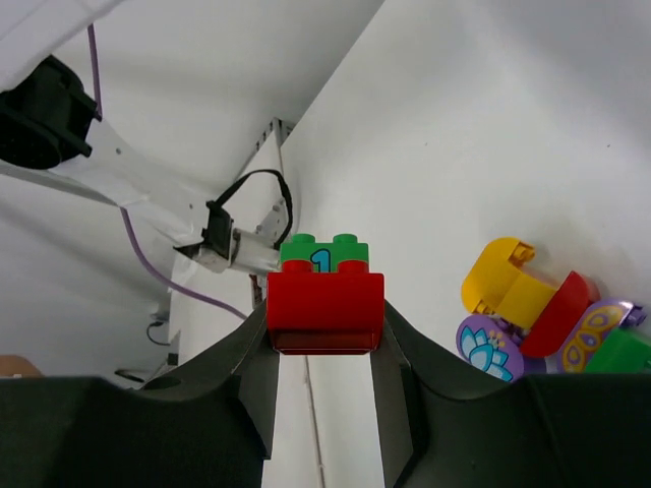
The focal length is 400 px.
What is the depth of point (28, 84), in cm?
34.4
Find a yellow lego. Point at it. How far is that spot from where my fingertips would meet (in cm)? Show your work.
Where the fingertips would meet: pixel (325, 307), depth ≈ 14.9 cm
Yellow lego: pixel (495, 287), depth ≈ 27.7 cm
Forward = object depth − fingertip depth = 27.7 − 14.9 = 12.8 cm
Right of the fingertips ≈ 11.6 cm
Down from the fingertips ≈ 0.5 cm
Distance = √(forward² + right² + down²) = √(12.8² + 11.6² + 0.5²) = 17.3 cm
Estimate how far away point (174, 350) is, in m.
1.008
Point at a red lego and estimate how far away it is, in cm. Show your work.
Position in the image: (319, 312)
Edges: (267, 307), (383, 307)
Span in pixels = 383 − 267 = 116 px
Physical span ≈ 3.2 cm
Distance from the camera = focal length × physical span / span in pixels = 400 × 3.2 / 116 = 11.0 cm
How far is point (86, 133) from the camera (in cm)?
39.1
